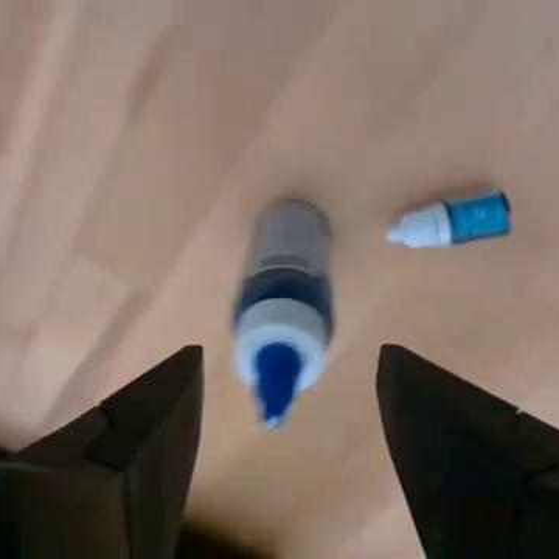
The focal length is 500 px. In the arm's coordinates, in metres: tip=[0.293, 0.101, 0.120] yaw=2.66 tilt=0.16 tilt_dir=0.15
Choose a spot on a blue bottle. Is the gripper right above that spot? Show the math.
Blue bottle: at (283, 303)
Spot straight below the gripper: (301, 270)
Error right in the image ≈ -0.004 m
Error up in the image ≈ -0.005 m
Image right, in the arm's axes = (cos(yaw), sin(yaw)) = (cos(2.66), sin(2.66)) = (-0.886, 0.463)
Image up, in the arm's axes = (-sin(yaw), cos(yaw)) = (-0.463, -0.886)
Move = error right · image right + error up · image up = -0.004 · (-0.886, 0.463) + (-0.005) · (-0.463, -0.886) = (0.006, 0.003) m
Target = tip + move = (0.293, 0.101) + (0.006, 0.003) = (0.299, 0.104) m
Distance to move = √(0.006² + 0.003²) = 0.007 m
Lined up (within 0.02 m)? 0.007 < 0.02, so yes
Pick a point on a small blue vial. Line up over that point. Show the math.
Small blue vial: at (455, 221)
Spot straight below the gripper: (301, 270)
Error right in the image ≈ 0.061 m
Error up in the image ≈ -0.001 m
Image right, in the arm's axes = (cos(yaw), sin(yaw)) = (cos(2.66), sin(2.66)) = (-0.886, 0.463)
Image up, in the arm's axes = (-sin(yaw), cos(yaw)) = (-0.463, -0.886)
Move = error right · image right + error up · image up = 0.061 · (-0.886, 0.463) + (-0.001) · (-0.463, -0.886) = (-0.054, 0.029) m
Target = tip + move = (0.293, 0.101) + (-0.054, 0.029) = (0.239, 0.130) m
Distance to move = √((-0.054)² + 0.029²) = 0.061 m
Lined up before moving (within 0.02 m)? 0.061 ≥ 0.02, so no
